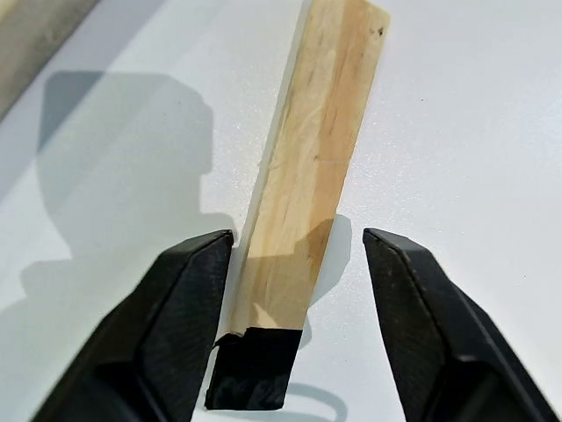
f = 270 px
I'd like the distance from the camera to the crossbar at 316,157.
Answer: Its depth is about 9.9 cm.
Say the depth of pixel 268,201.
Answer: I'd estimate 9.7 cm.
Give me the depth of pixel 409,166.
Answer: Roughly 11.9 cm.
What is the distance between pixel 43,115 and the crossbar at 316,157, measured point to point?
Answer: My estimate is 9.5 cm.
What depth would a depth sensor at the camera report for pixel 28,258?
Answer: About 9.5 cm from the camera.
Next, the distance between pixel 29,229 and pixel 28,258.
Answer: About 1.0 cm apart.
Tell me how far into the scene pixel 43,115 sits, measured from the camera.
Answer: Roughly 9.0 cm.
